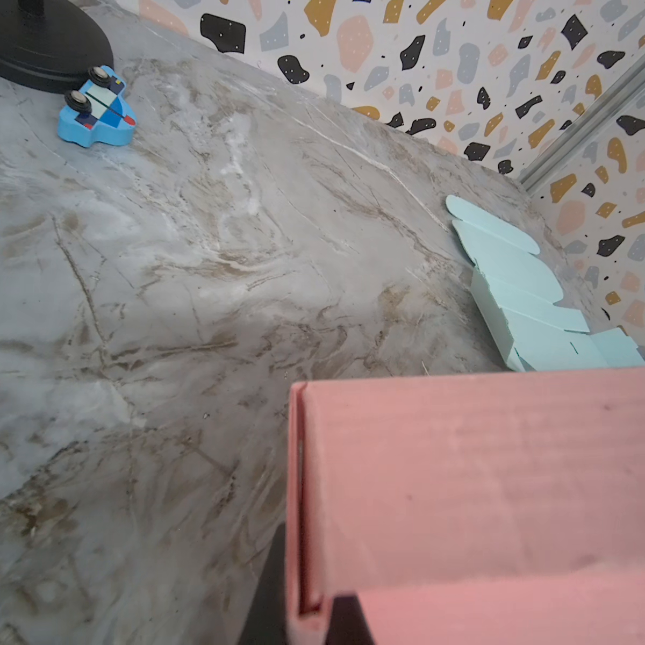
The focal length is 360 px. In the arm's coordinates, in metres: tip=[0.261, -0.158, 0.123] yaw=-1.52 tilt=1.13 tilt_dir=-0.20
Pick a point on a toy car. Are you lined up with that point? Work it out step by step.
Toy car: pixel (98, 109)
Spot straight below the gripper: (300, 549)
Error right in the picture ~ -0.120 m
Error up in the picture ~ 0.272 m
Picture right, in the arm's axes = (cos(yaw), sin(yaw)) = (cos(-1.52), sin(-1.52)) = (0.051, -0.999)
Picture up, in the arm's axes = (-sin(yaw), cos(yaw)) = (0.999, 0.051)
Move = error right * picture right + error up * picture up = -0.120 * (0.051, -0.999) + 0.272 * (0.999, 0.051) = (0.266, 0.134) m
Goal = tip + move = (0.261, -0.158) + (0.266, 0.134) = (0.527, -0.024) m
Distance to move = sqrt(0.266**2 + 0.134**2) = 0.298 m
Lined up (within 0.02 m)? 0.298 >= 0.02, so no
